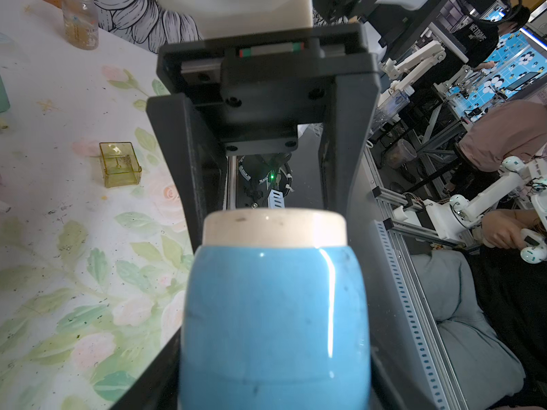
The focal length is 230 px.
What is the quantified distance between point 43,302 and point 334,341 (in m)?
0.352

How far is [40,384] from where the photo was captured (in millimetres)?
240

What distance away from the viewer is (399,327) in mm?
541

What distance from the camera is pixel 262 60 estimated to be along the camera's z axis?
102 millimetres

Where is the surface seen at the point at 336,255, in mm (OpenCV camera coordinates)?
(18, 13, 66)

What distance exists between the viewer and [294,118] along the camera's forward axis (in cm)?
12.9

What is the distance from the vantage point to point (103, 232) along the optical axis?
327 mm

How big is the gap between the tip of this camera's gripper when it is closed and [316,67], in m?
0.105

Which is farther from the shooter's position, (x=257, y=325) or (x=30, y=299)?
(x=30, y=299)

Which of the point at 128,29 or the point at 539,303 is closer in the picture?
the point at 128,29

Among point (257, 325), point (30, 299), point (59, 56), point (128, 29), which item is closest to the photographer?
point (257, 325)

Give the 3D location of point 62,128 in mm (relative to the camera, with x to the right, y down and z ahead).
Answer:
(-331, -113, 362)

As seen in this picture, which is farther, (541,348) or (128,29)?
(541,348)

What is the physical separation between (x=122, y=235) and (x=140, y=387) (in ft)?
1.082

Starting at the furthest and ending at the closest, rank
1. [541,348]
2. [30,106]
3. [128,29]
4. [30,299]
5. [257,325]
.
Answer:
[541,348] > [128,29] > [30,106] > [30,299] > [257,325]

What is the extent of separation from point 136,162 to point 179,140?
340mm

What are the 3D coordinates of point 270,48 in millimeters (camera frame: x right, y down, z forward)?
(-1, -67, 104)

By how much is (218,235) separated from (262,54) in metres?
0.082

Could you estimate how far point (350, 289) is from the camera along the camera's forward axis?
0.067 meters

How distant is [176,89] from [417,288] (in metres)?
0.753

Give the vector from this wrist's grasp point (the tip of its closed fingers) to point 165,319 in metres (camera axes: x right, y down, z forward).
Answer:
(-0.147, 0.097, 0.221)

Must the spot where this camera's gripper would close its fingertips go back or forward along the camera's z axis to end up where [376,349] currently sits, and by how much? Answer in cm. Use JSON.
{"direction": "back", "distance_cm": 2.3}

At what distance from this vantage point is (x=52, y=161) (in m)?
0.335

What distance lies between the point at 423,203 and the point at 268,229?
101.5 centimetres

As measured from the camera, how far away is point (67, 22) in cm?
41.4

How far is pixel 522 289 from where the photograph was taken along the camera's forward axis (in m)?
0.695

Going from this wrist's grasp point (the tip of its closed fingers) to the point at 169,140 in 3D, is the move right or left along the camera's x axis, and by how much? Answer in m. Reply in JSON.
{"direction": "left", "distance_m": 0.050}
